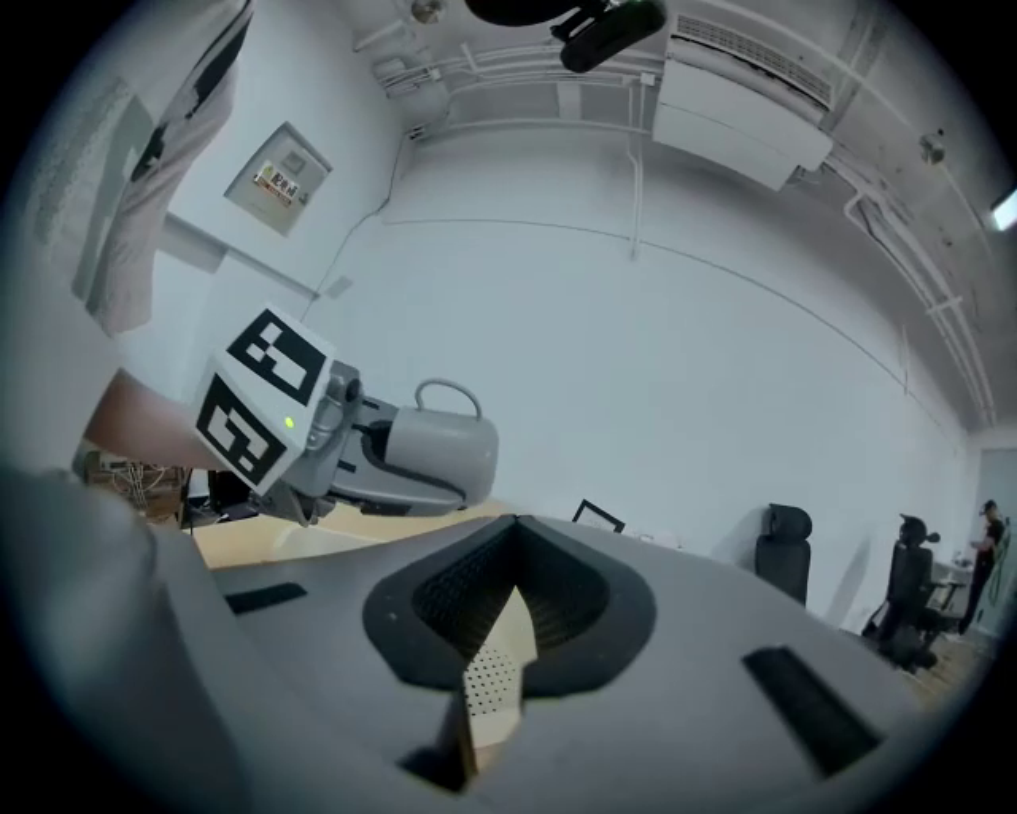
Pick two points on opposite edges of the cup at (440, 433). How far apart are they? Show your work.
Real span: about 9.5 cm
Opposite edges: (398, 413), (497, 461)
Apparent span = sqrt((497 - 398)^2 + (461 - 413)^2) = 110 px
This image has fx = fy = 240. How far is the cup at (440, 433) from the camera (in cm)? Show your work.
Depth = focal length * real span / apparent span = 240 * 9.5 / 110 = 20.7 cm
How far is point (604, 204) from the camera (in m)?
1.078
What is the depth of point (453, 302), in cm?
119.6
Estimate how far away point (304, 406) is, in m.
0.119
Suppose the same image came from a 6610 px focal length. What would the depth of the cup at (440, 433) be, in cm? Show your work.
Depth = focal length * real span / apparent span = 6610 * 9.5 / 110 = 570.9 cm
